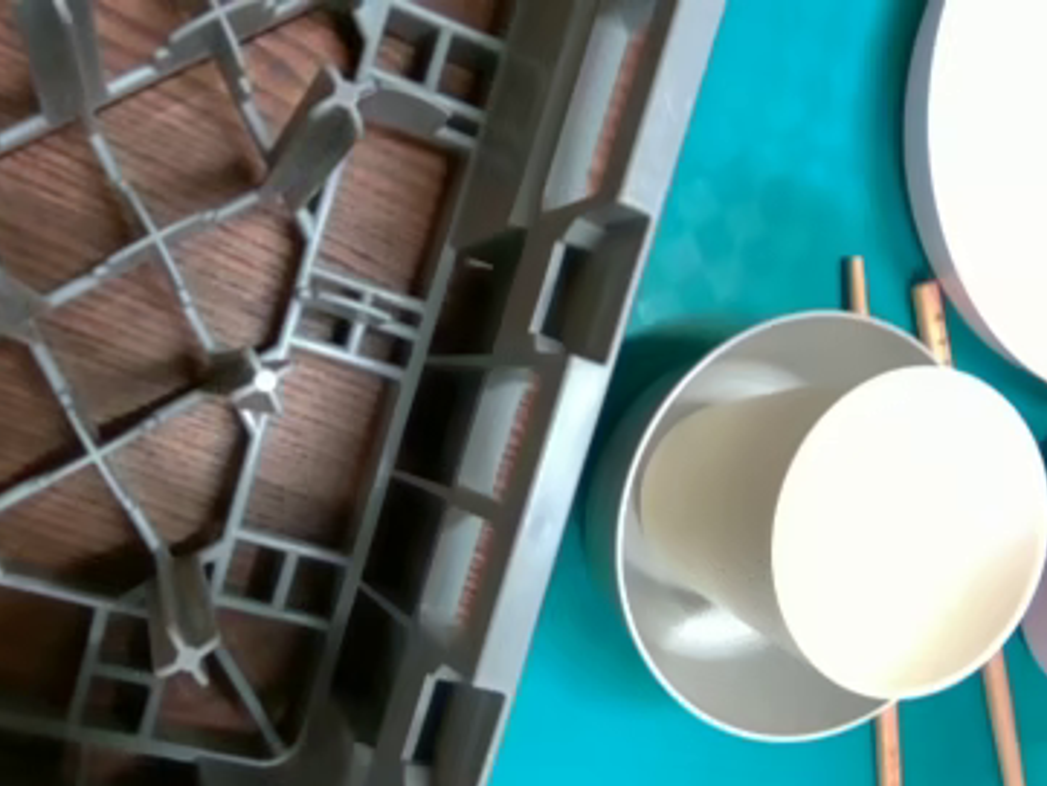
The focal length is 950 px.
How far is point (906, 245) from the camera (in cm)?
30.4
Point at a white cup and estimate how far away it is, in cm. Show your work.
Location: (842, 503)
Endpoints: (822, 386), (882, 697)
Size in the image = sqrt((882 - 822)^2 + (697 - 386)^2) = 317 px
Real size ≈ 7.4 cm
Distance from the camera = focal length * real size / size in the image = 950 * 7.4 / 317 = 22.2 cm
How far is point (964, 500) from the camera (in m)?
0.217
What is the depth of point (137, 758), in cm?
24.9
